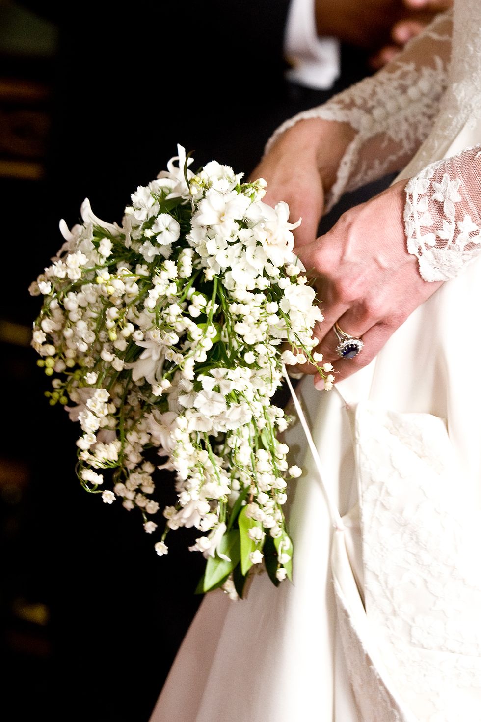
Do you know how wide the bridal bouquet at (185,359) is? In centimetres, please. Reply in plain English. Maybe 17.4cm.
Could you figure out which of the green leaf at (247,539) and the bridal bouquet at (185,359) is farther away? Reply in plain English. My answer is the green leaf.
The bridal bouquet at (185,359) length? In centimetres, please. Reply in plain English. I make the bridal bouquet at (185,359) about 28.6cm.
